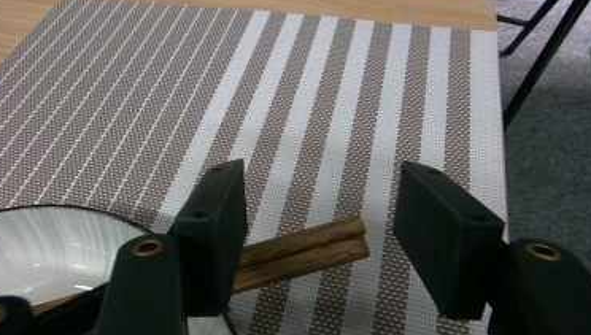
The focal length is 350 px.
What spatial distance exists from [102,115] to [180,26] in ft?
0.263

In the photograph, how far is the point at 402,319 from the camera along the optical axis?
0.130m

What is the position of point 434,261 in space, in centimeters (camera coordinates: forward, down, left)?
(8.1, 2.2, -3.2)

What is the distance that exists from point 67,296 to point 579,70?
1249 mm

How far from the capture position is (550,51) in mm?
620

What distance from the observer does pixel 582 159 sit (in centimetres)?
82.9

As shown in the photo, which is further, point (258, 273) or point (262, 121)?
point (262, 121)

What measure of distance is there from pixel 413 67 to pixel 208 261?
0.551 feet

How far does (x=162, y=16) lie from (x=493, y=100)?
0.211m

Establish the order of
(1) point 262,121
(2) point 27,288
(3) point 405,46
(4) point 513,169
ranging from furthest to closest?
1. (4) point 513,169
2. (3) point 405,46
3. (1) point 262,121
4. (2) point 27,288

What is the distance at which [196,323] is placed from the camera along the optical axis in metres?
0.109

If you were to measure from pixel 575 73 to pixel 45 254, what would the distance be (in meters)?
1.235

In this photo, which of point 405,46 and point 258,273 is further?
point 405,46

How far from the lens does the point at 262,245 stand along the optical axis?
0.309 ft

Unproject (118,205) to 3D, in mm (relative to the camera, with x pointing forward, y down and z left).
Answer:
(161, 18, 84)

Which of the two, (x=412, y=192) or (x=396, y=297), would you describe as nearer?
(x=412, y=192)

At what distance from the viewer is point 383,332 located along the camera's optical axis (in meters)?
0.128

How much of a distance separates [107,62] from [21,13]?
0.329 ft

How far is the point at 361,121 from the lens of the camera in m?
0.178

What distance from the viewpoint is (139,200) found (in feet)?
0.529

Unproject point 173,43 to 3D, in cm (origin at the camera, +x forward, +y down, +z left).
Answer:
(21.8, -7.9, 7.7)

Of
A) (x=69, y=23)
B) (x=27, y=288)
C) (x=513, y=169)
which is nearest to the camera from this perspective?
(x=27, y=288)

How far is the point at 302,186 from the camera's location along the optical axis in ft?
0.527
